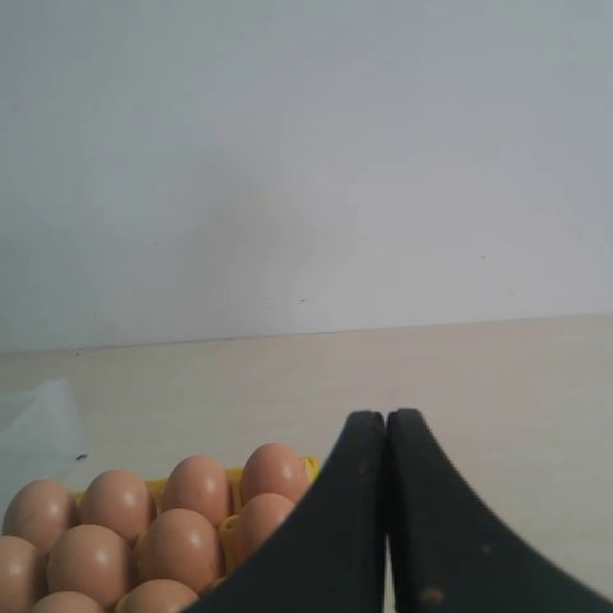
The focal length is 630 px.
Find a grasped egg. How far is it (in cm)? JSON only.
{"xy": [180, 548], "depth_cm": 32.8}
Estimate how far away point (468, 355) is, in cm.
64.9
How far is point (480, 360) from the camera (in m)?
0.638
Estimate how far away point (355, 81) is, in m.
0.617
